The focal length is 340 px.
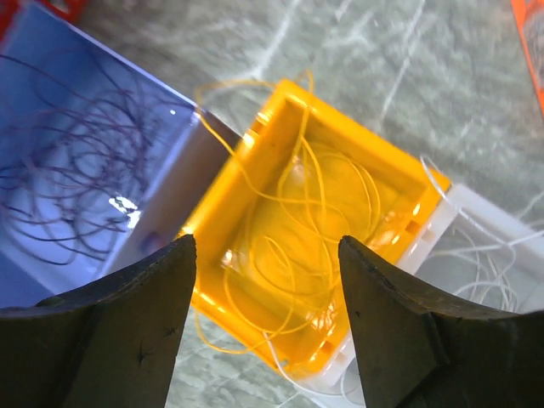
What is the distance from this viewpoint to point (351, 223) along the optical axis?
0.900 ft

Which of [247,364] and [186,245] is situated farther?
[247,364]

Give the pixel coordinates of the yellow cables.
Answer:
[314,213]

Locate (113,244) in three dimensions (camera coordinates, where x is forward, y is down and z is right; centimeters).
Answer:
(30.6, 3.9, -15.2)

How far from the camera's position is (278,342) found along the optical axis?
24.5 cm

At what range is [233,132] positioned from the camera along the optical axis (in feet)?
0.944

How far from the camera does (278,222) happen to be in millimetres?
285

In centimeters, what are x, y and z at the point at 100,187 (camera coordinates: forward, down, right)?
(30.8, -1.4, -16.5)

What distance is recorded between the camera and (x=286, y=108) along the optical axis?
21.3cm

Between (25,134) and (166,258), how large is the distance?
278 millimetres

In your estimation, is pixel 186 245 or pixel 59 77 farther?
pixel 59 77

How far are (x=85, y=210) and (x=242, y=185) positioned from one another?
17.2 cm

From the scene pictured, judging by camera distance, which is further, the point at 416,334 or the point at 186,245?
the point at 186,245

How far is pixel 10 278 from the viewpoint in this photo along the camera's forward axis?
30.0 centimetres

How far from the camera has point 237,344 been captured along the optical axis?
29.1 cm

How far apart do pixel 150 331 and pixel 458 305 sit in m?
0.082

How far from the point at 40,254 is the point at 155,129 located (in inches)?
6.59

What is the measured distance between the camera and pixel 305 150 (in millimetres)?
280
